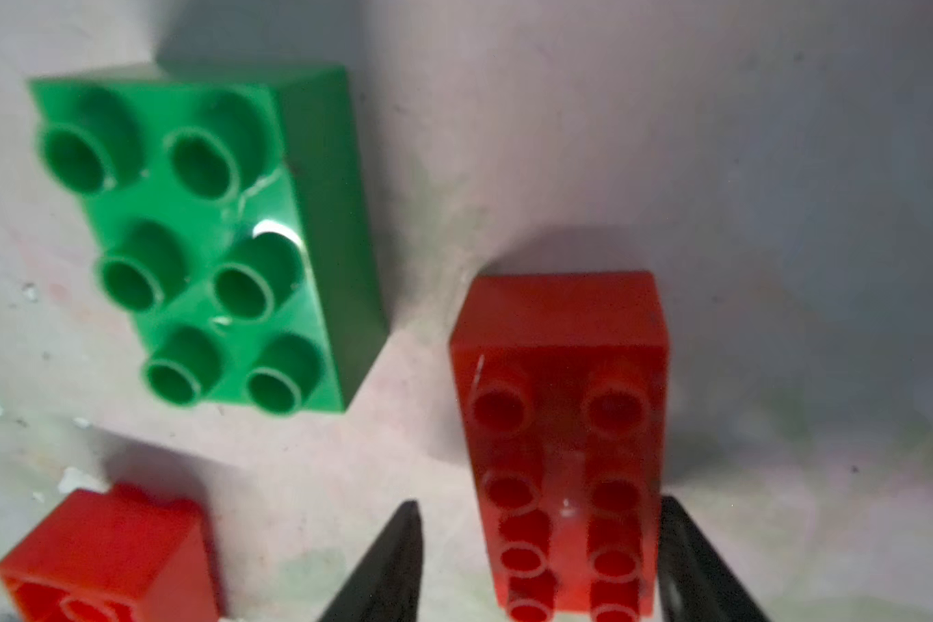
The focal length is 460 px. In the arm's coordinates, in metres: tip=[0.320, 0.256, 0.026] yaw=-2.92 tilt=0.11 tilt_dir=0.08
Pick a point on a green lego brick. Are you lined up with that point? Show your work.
Green lego brick: pixel (207, 164)
Spot straight below the gripper: (529, 518)
Error right in the picture ≈ -0.040 m
Error up in the picture ≈ 0.071 m
Picture right, in the arm's axes = (cos(yaw), sin(yaw)) = (cos(-2.92), sin(-2.92)) = (-0.976, -0.220)
Picture up, in the arm's axes = (-sin(yaw), cos(yaw)) = (0.220, -0.976)
Move = error right × picture right + error up × picture up = -0.040 × (-0.976, -0.220) + 0.071 × (0.220, -0.976) = (0.055, -0.060) m
New position = tip + move = (0.320, 0.256) + (0.055, -0.060) = (0.375, 0.196) m
Length of the move = √(0.055² + (-0.060)²) = 0.081 m
Lined up (within 0.02 m)? 0.081 ≥ 0.02, so no
